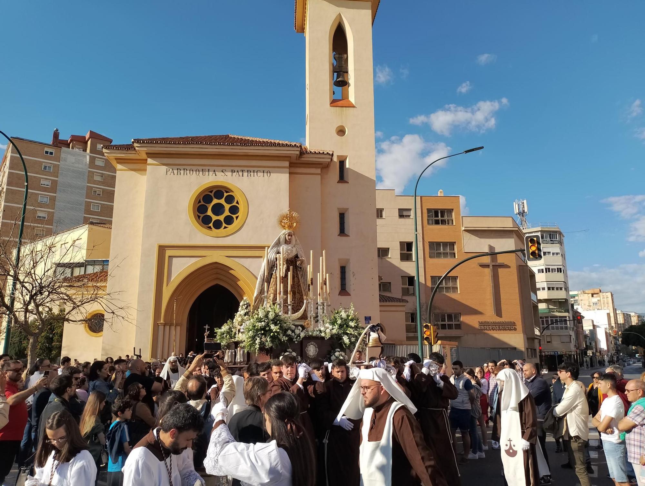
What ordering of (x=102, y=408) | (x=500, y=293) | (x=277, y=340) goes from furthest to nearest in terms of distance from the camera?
1. (x=500, y=293)
2. (x=277, y=340)
3. (x=102, y=408)

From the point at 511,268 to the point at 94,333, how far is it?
30.2 meters

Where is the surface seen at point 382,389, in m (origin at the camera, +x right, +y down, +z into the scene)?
(0.48, 1.19, 4.25)

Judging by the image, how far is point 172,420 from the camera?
3.35 m

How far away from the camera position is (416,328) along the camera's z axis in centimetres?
4116

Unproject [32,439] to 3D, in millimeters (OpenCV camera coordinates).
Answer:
(-3939, 2662, 7090)

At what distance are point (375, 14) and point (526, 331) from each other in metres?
27.4

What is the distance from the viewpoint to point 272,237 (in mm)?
23109

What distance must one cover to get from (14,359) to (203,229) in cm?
1546

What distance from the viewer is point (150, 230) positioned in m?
22.5

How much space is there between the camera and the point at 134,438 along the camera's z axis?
500 cm

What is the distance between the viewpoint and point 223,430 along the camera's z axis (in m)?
3.46

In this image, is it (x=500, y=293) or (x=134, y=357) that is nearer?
(x=134, y=357)

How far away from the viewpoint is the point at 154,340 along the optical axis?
840 inches

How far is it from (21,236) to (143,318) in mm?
7854

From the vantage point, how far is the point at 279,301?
50.6ft

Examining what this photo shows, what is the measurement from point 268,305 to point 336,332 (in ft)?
6.85

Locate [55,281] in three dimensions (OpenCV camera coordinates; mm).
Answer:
(-7240, 1053, 14164)

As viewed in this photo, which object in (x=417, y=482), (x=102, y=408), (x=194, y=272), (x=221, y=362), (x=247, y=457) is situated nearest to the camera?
(x=247, y=457)

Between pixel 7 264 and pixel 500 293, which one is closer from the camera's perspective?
pixel 7 264

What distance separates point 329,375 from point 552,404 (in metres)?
4.93

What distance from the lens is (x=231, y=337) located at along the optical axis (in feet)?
52.5

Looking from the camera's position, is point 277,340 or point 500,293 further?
point 500,293
